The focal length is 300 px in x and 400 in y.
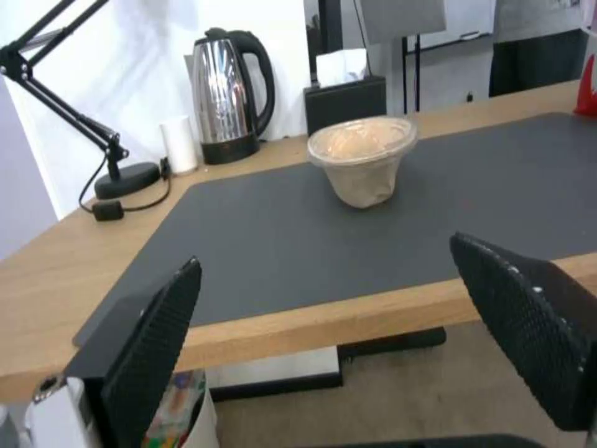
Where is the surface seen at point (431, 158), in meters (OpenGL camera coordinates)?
(0.230, 0.091, -0.521)

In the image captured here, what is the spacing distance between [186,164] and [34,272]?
34.4 cm

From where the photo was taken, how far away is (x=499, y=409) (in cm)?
100.7

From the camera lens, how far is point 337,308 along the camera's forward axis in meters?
0.261

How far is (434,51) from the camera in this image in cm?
261.3

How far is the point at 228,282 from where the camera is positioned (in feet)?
1.066

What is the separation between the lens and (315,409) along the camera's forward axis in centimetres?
110.9

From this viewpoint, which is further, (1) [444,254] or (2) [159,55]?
(2) [159,55]

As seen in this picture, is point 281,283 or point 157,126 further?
point 157,126

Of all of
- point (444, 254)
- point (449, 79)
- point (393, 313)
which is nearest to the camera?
point (393, 313)

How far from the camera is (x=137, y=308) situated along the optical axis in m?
0.087

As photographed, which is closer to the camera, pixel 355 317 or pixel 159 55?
pixel 355 317

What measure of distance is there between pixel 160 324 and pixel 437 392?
3.961 ft

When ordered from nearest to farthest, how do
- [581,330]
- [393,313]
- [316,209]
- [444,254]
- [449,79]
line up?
[581,330]
[393,313]
[444,254]
[316,209]
[449,79]

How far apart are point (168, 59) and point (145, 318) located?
88.3 cm

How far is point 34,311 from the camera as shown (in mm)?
352

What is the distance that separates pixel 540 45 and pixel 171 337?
140.5 cm

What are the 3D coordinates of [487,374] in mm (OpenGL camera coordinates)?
(697, -404, -1106)

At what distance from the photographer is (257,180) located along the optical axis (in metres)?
0.588

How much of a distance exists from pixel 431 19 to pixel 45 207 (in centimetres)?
183.8

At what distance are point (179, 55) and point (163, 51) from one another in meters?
0.045

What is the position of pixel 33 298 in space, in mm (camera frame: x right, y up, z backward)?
(-334, -66, -378)

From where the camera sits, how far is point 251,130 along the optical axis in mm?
765
